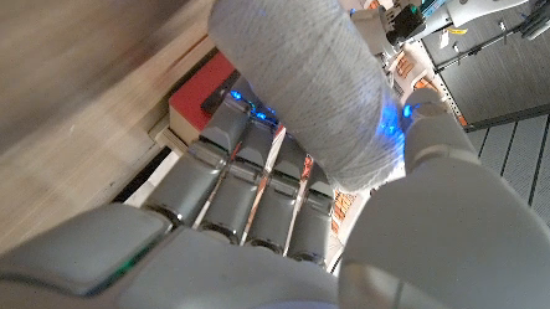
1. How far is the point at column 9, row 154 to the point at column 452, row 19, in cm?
The point at column 452, row 19 lies at a distance from the point at column 9, row 154 of about 38.3 centimeters.
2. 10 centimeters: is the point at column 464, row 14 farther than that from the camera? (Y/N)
Y
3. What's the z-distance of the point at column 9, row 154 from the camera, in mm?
Along the camera's viewing axis, the point at column 9, row 154 is 115 millimeters out.
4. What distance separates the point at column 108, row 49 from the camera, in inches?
The z-distance from the camera to the point at column 108, row 49 is 4.5 inches.
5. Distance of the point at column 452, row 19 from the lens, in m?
The point at column 452, row 19 sits 0.304 meters from the camera.
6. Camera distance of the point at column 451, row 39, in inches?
Looking through the camera, the point at column 451, row 39 is about 74.0 inches away.
